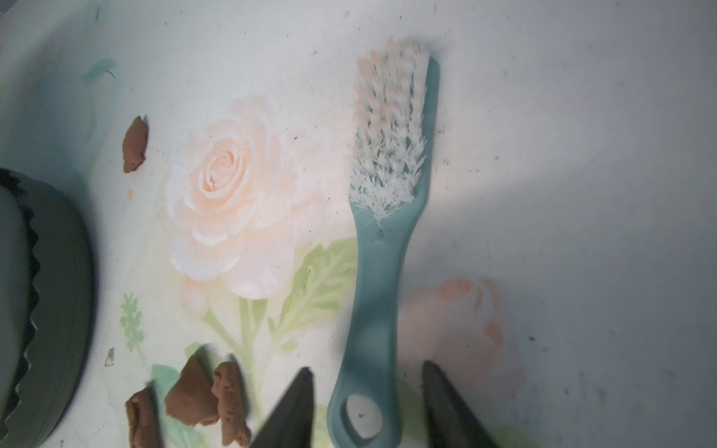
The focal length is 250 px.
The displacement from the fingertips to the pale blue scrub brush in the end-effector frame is 0.6 in right, 3.4 in up and 2.5 in forward.
